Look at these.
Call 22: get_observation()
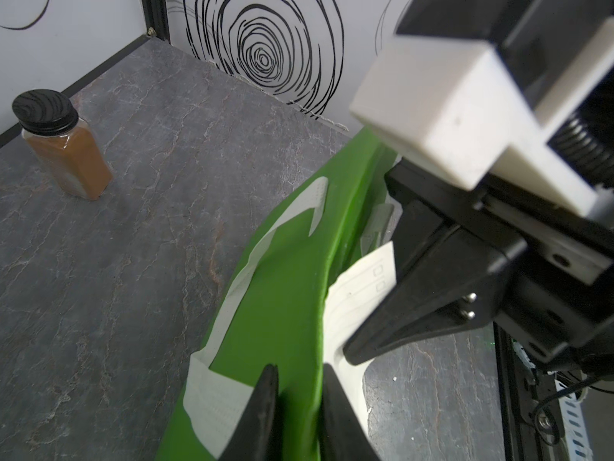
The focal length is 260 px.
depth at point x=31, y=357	22.3 centimeters
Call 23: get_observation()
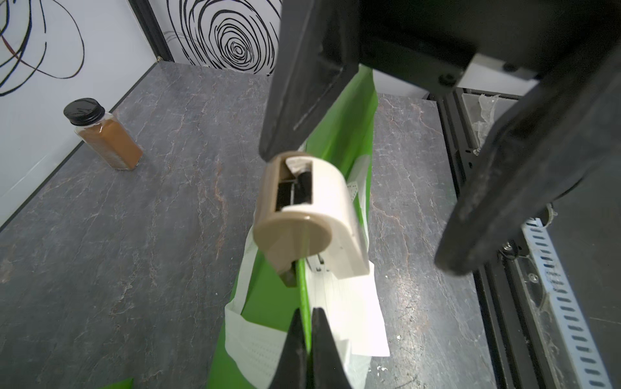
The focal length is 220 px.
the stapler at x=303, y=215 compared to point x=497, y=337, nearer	the stapler at x=303, y=215
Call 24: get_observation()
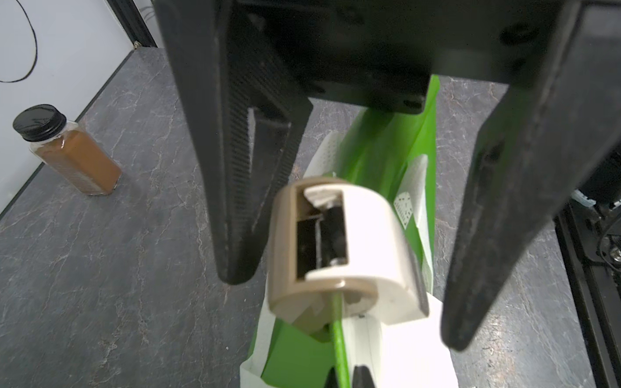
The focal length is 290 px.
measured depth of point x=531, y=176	5.8 centimeters
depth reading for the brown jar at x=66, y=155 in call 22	24.3 centimeters
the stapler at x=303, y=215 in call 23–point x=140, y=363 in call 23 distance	32.3 centimeters
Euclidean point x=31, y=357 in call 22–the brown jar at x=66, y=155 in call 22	18.0 centimeters
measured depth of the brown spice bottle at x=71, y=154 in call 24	38.4 centimeters
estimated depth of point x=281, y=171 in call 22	41.6 centimeters
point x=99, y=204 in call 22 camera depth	30.2 centimeters
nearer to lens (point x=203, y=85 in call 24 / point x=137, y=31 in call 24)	point x=203, y=85 in call 24
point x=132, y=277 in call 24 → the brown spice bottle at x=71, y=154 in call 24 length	15.2 centimeters
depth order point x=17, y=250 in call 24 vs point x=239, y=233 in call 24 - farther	point x=17, y=250 in call 24
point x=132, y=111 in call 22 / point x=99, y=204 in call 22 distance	15.7 centimeters
